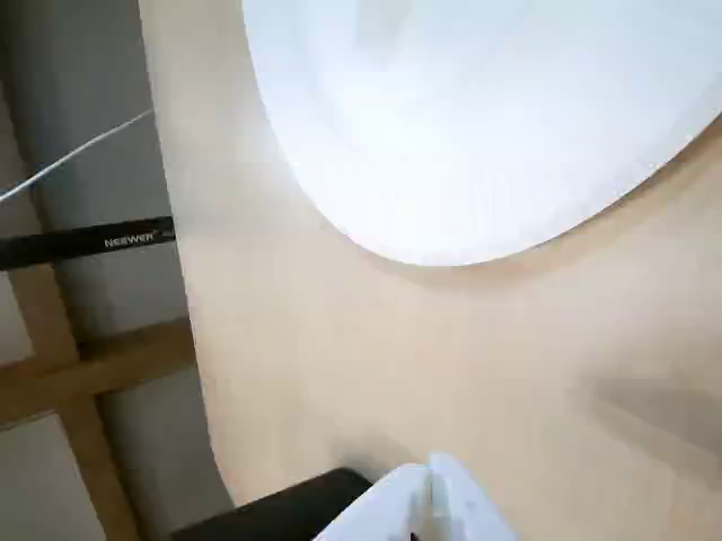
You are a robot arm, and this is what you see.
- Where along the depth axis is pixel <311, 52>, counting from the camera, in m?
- 0.157 metres
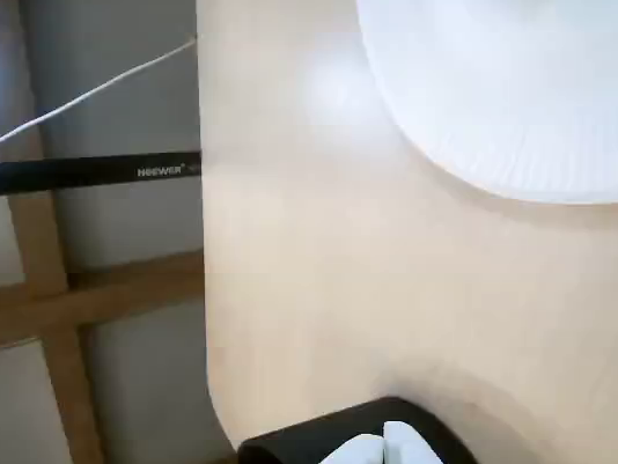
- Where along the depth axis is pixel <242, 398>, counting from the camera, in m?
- 0.403 metres
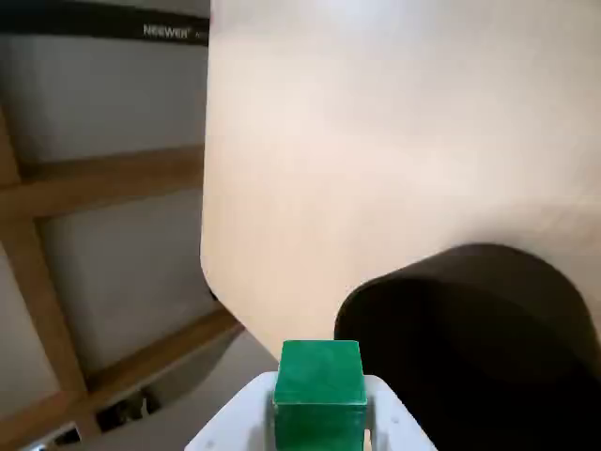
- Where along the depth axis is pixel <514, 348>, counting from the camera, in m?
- 0.216 metres
